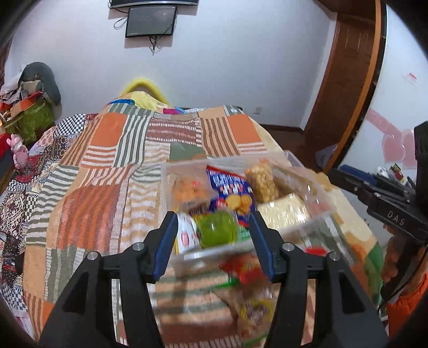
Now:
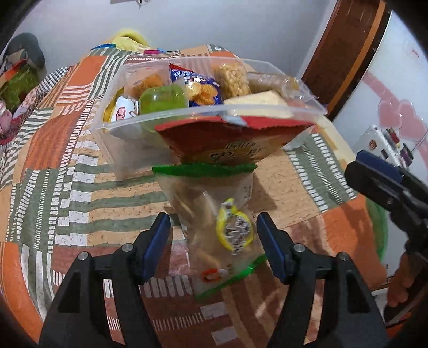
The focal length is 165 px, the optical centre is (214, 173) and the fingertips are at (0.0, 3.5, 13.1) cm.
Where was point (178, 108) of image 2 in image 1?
[232, 243]
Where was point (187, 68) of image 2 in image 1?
[222, 169]
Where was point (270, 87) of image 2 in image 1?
[293, 191]
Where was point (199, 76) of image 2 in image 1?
[236, 183]
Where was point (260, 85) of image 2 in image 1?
[285, 187]
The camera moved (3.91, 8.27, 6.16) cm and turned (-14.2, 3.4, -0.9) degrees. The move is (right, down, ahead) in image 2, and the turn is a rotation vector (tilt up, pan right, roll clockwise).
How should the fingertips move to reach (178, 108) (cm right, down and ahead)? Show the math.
Match in image 1: (232, 243)
Lens distortion: too large to triangulate
Estimated depth ≈ 12.6 cm
Right of the camera ≈ -3.0 cm
Down from the camera ≈ -5.3 cm
Offset = (right, down, depth) - fingertips = (-3.0, -5.3, 12.6) - (0.0, 3.5, 13.1) = (-3.0, -8.8, -0.5) cm
Is that point where the fingertips would close? no
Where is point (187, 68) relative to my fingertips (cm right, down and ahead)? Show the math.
Match in image 1: (222, 169)
Lens distortion: too large to triangulate
Estimated depth ≈ 21.6 cm
Right of the camera ≈ -4.2 cm
Down from the camera ≈ -16.2 cm
Offset = (right, down, depth) - fingertips = (-4.2, -16.2, 21.6) - (0.0, 3.5, 13.1) = (-4.2, -19.7, 8.5) cm
Is that point where the fingertips would close? no
